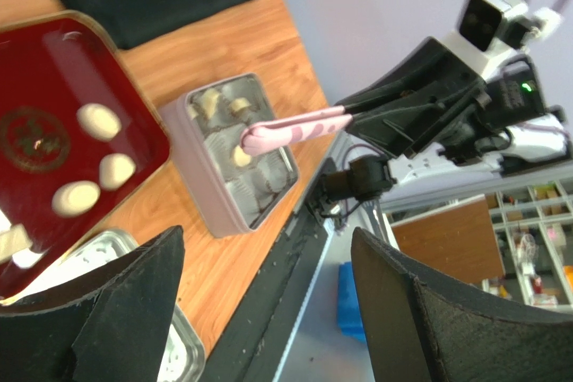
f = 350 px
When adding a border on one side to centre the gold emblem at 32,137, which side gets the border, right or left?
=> Left
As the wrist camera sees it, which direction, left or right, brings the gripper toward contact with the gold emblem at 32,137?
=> Left
